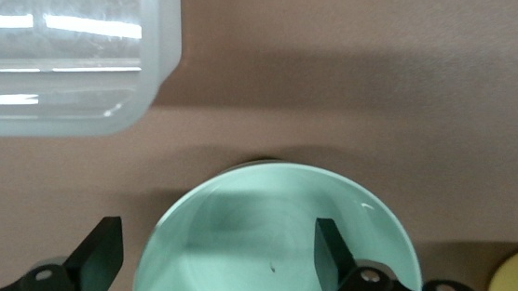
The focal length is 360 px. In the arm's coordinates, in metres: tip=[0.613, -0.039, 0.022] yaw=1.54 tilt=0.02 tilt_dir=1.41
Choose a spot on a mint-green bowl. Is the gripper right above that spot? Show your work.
Mint-green bowl: at (228, 257)
Going straight down, the gripper lands at: (219, 223)
Offset right in the picture ≈ 0.005 m
Offset up in the picture ≈ -0.019 m
Picture right, in the arm's axes = (cos(yaw), sin(yaw)) = (cos(1.54), sin(1.54)) = (0.031, 1.000)
Picture up, in the arm's axes = (-sin(yaw), cos(yaw)) = (-1.000, 0.031)
Move = offset right × picture right + offset up × picture up = 0.005 × (0.031, 1.000) + (-0.019) × (-1.000, 0.031) = (0.019, 0.004) m
New position = tip + move = (0.613, -0.039) + (0.019, 0.004) = (0.632, -0.035) m
Distance to move = √(0.019² + 0.004²) = 0.019 m
Lined up (within 0.02 m)? 0.019 < 0.02, so yes
